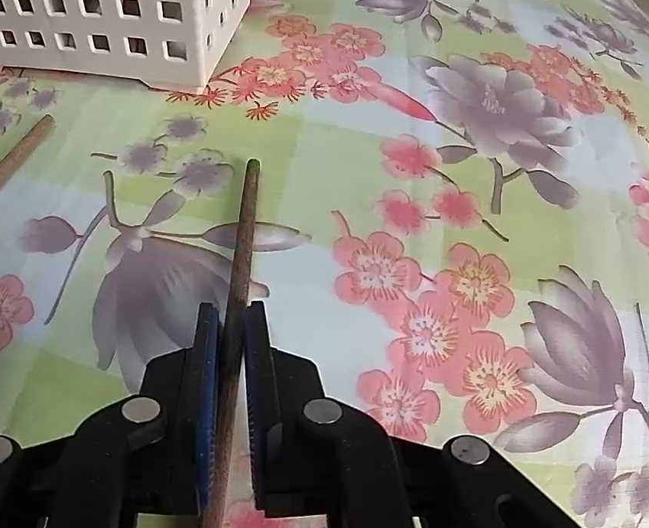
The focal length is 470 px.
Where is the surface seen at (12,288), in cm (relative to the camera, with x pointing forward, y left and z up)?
(12.7, 9.8, -1.0)

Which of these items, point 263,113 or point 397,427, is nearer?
point 397,427

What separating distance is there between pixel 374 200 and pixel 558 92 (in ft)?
0.459

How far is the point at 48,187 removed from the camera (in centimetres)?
14.9

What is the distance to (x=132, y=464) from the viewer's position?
68 millimetres

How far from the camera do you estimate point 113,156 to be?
0.523 feet

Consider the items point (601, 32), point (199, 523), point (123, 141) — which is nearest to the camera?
point (199, 523)

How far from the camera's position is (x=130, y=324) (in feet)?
0.425

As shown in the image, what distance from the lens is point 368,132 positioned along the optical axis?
0.598ft

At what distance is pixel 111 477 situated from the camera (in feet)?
0.201

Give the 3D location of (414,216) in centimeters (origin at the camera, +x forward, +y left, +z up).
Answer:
(16.3, -3.2, 1.6)

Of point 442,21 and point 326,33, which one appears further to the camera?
point 442,21

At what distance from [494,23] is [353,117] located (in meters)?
0.142

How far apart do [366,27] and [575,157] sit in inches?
4.88

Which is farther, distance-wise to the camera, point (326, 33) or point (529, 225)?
point (326, 33)

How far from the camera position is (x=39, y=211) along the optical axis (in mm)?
143

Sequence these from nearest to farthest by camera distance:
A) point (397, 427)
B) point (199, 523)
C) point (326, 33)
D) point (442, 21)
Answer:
1. point (199, 523)
2. point (397, 427)
3. point (326, 33)
4. point (442, 21)

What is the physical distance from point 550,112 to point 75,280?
22.1cm

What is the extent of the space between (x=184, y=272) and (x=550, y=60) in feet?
0.772

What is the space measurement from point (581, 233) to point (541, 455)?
0.090 m

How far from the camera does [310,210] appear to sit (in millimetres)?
159

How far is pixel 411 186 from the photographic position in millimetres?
170

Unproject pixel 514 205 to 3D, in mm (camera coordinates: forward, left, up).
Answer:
(173, -75, 20)
